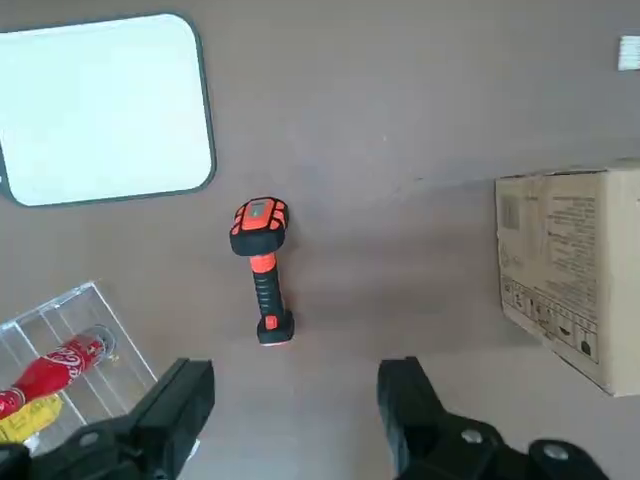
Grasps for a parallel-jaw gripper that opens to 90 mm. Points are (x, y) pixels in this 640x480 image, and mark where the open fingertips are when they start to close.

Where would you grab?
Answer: [[247, 276], [286, 268]]

